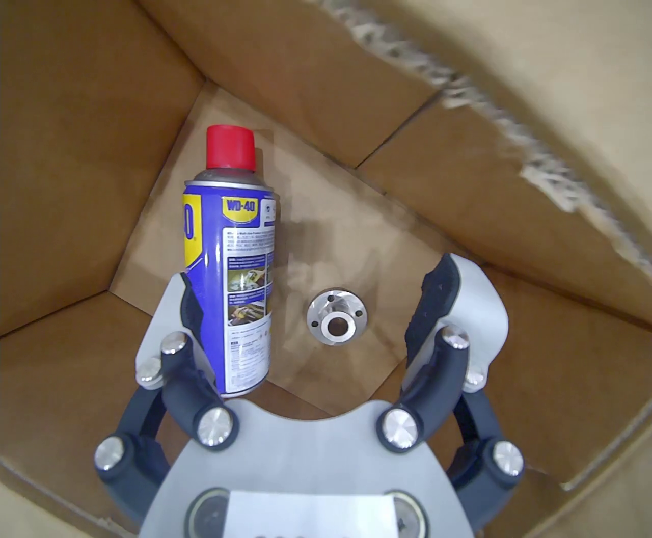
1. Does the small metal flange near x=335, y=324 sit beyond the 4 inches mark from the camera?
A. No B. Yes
B
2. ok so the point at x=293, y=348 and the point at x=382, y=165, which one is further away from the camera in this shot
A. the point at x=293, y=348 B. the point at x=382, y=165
A
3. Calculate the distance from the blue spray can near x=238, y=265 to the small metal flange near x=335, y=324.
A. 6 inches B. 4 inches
B
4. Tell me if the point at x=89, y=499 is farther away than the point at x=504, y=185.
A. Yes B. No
A
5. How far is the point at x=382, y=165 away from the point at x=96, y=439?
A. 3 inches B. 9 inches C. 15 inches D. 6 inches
B
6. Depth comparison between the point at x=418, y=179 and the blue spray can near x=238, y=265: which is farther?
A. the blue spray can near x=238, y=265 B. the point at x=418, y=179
A
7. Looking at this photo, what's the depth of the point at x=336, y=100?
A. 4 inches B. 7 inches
A
